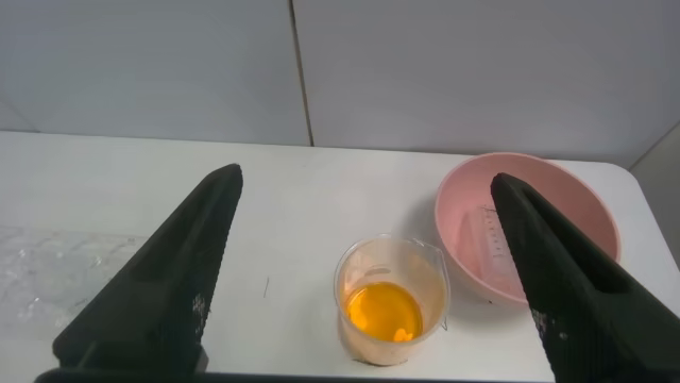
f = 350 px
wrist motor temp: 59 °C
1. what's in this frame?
A dark two-fingered gripper is over a white table holding a clear beaker of orange liquid, a pink bowl and some clear plastic.
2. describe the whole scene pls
The view looks down past two dark gripper fingers at a white tabletop with grey panels behind it. A clear container with some orange liquid stands near the middle, with a round pink bowl to its right. Something clear and bumpy, like a plastic tray or packaging, lies on the left.
3. Straight-line distance, the pink bowl seen at x=575, y=211 to the surface at x=377, y=187? [cm]
19.7 cm
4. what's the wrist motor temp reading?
59 °C
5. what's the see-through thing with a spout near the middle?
It's a clear beaker.
